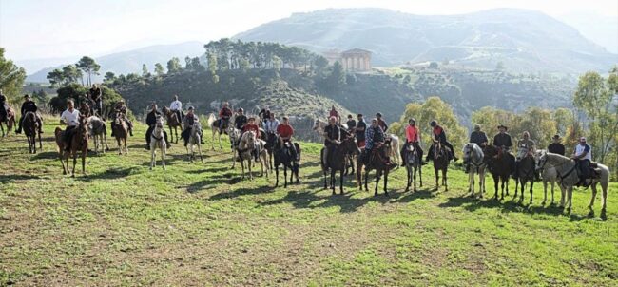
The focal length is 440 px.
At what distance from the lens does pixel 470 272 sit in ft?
36.1

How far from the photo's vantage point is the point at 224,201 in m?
15.9

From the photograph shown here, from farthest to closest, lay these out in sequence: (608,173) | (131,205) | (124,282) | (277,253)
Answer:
1. (608,173)
2. (131,205)
3. (277,253)
4. (124,282)

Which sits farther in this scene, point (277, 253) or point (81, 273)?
point (277, 253)

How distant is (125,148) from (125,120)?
74.4 inches

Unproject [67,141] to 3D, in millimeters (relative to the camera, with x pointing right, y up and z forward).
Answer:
(-9241, 91, 16688)

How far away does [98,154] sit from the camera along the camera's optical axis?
21.3 metres

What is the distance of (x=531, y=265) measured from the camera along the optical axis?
1146 centimetres

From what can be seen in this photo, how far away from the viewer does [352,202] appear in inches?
667

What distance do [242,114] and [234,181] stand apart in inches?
188

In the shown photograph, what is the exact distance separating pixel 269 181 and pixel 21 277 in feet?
36.2

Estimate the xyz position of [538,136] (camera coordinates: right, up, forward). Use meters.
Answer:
(28.39, 0.88, 53.81)

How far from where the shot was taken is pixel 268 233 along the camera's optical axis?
13.2m

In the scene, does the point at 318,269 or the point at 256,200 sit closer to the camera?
the point at 318,269

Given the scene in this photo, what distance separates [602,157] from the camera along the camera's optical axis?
1620 inches

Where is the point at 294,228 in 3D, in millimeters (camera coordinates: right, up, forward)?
(-465, -2682, 13719)

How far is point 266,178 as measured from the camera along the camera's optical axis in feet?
65.5

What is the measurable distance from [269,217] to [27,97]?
559 inches

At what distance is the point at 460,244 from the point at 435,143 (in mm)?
7185

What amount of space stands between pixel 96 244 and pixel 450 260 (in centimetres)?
931

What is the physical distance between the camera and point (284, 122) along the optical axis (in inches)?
749

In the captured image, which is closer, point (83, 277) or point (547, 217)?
point (83, 277)

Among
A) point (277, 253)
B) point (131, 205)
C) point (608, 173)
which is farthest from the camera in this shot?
point (608, 173)
